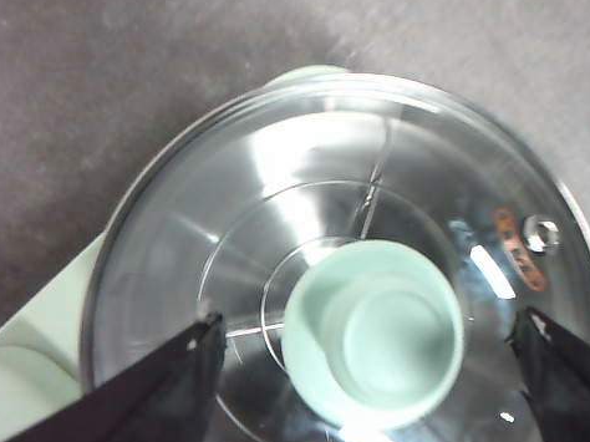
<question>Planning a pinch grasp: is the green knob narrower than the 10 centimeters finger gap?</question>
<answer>yes</answer>
